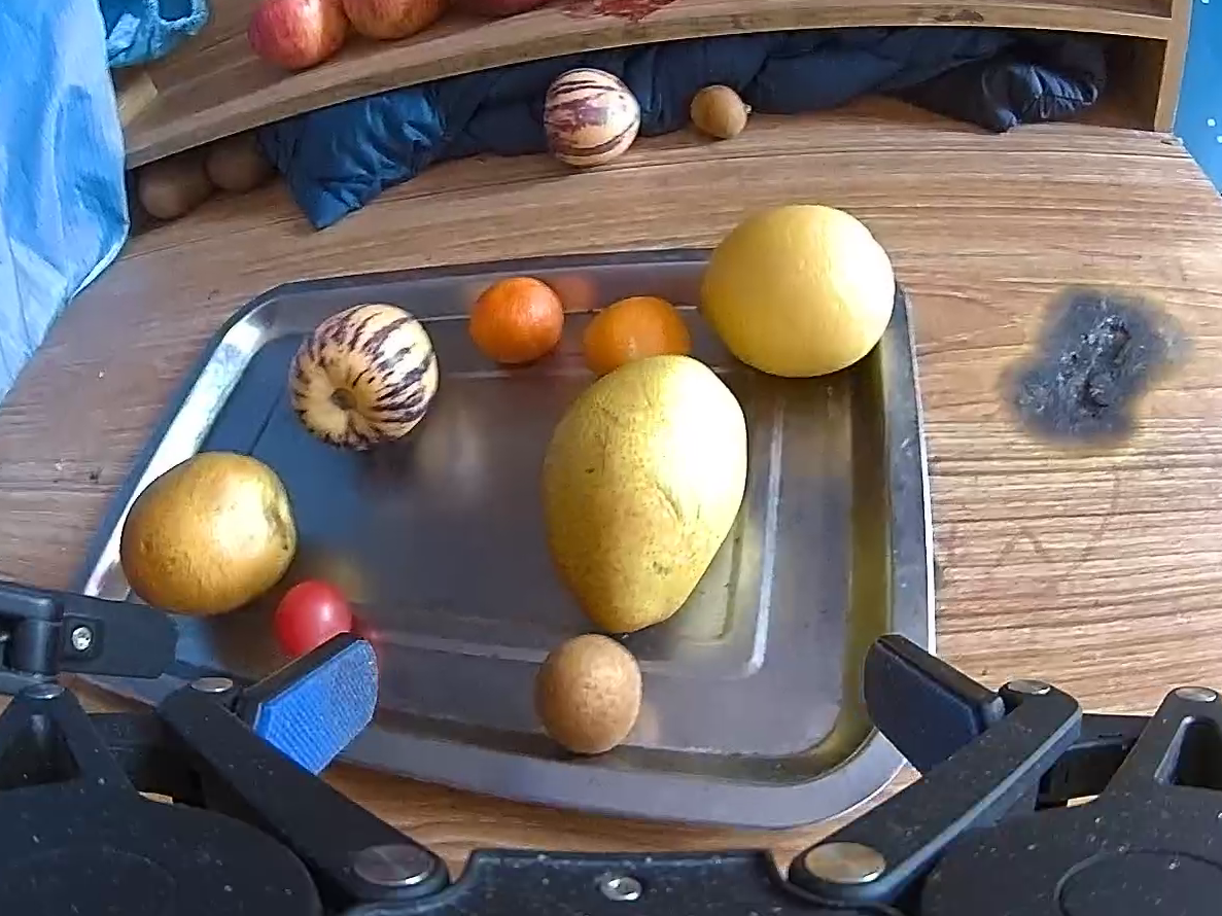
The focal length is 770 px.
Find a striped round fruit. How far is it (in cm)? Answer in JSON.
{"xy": [368, 373], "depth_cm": 24.1}
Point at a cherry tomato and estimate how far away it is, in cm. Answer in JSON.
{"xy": [311, 613], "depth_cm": 21.3}
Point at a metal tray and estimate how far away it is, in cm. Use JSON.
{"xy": [752, 730], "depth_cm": 18.5}
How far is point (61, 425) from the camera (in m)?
0.341
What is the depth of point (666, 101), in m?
0.364
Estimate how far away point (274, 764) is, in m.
0.069
